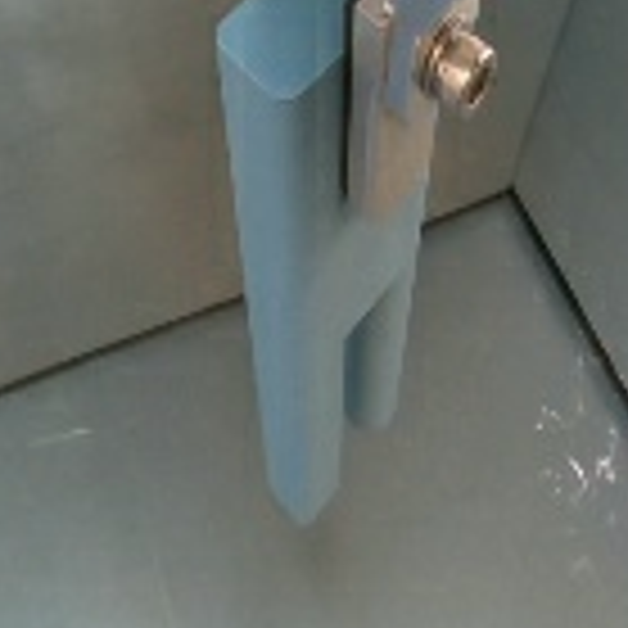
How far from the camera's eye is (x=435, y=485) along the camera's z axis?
355 millimetres

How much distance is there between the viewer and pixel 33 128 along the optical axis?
331 mm

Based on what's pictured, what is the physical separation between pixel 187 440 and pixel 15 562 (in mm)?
88

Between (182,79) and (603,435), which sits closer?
(182,79)

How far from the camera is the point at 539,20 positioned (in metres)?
0.42

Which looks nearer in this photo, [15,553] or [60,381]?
[15,553]

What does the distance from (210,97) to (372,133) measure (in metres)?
0.24

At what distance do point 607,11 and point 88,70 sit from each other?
0.975 ft

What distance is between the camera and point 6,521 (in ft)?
1.08

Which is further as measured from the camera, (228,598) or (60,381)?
(60,381)

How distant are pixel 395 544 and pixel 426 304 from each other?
0.353ft

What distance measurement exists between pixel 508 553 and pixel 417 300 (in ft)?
0.37

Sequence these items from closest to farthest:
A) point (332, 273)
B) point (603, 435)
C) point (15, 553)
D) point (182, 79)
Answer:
point (332, 273)
point (15, 553)
point (182, 79)
point (603, 435)

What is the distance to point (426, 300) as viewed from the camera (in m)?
0.40

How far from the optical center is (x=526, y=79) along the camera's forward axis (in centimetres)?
42.1

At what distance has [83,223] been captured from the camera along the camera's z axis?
1.138 ft

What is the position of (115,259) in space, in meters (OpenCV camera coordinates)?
(-0.101, -0.021, 0.356)

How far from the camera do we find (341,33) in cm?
12.9

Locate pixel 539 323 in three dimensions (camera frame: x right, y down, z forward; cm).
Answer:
(12.8, 0.3, 40.1)

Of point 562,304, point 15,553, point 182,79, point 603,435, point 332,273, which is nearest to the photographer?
point 332,273

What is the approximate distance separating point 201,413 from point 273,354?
18.5cm

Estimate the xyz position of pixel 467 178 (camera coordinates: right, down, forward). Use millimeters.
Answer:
(92, -61, 419)

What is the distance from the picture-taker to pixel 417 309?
1.306ft
